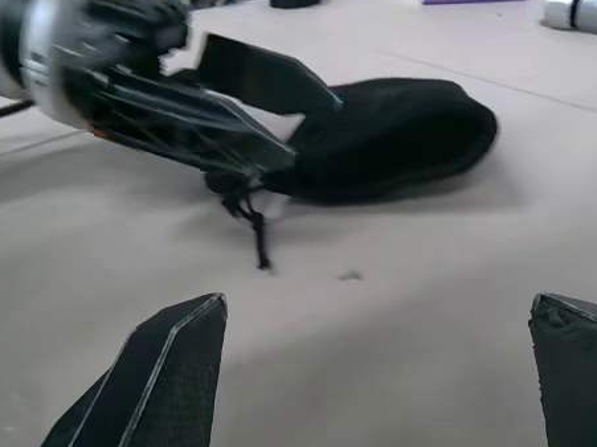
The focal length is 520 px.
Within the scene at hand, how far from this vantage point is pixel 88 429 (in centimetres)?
6.1

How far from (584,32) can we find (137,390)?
0.494 metres

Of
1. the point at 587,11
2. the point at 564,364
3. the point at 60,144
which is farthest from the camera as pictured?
the point at 587,11

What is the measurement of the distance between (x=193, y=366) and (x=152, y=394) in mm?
16

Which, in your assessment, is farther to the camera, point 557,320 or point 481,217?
point 481,217

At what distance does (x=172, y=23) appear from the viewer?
22.1cm

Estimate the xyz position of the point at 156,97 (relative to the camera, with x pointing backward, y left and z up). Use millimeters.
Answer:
(-205, 54, 48)

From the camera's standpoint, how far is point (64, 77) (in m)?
0.213

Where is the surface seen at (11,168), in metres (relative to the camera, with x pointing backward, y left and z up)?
(-0.286, 0.153, 0.029)

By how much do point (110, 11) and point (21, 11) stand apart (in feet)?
0.146

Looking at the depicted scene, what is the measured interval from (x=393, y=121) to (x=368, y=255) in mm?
66

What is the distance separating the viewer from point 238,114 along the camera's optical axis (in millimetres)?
204

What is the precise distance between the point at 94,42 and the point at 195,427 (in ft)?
0.593

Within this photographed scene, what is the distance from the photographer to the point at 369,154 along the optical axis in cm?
22.2

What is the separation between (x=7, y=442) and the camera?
0.431 ft

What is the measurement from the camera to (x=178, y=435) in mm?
71

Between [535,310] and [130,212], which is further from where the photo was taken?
[130,212]

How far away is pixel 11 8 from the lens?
0.227 metres

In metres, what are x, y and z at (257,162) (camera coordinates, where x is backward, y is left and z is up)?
(-0.208, 0.016, 0.024)

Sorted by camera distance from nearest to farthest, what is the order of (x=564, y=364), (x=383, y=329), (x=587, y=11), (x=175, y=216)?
1. (x=564, y=364)
2. (x=383, y=329)
3. (x=175, y=216)
4. (x=587, y=11)

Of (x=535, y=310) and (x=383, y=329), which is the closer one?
(x=535, y=310)

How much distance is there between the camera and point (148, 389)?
2.56 inches

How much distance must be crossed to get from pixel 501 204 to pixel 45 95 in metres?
0.192
